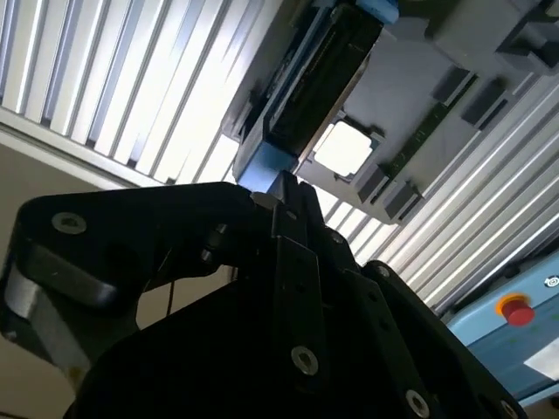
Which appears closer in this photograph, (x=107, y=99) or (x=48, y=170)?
(x=107, y=99)

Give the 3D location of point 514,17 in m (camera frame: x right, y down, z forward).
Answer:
(0.102, -0.083, 0.149)

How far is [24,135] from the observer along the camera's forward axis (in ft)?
1.042

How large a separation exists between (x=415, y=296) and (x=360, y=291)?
0.096 feet

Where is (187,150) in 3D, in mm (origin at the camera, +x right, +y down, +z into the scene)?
(-86, -55, 324)

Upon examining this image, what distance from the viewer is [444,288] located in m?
0.424

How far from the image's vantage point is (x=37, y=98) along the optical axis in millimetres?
298

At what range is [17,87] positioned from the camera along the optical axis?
11.52 inches

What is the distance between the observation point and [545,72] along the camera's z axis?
0.262 meters

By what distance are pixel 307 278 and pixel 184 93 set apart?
0.842 feet

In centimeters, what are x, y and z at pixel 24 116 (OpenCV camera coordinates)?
(-22.9, -8.3, 30.7)

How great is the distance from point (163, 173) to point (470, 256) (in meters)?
0.354

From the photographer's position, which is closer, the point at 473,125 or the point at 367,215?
the point at 473,125

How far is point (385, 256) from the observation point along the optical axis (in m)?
0.393

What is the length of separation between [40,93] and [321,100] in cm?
27.1

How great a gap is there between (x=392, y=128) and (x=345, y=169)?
0.055 meters

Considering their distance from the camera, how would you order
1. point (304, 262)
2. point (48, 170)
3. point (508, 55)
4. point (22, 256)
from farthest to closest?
point (48, 170), point (508, 55), point (304, 262), point (22, 256)

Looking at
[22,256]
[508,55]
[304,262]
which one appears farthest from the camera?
[508,55]

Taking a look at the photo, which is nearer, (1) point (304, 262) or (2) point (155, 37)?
(1) point (304, 262)

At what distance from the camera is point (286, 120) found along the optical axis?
16.0 centimetres

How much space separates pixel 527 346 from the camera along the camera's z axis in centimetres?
43.7

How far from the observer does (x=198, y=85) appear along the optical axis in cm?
29.5

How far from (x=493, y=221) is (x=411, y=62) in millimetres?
205
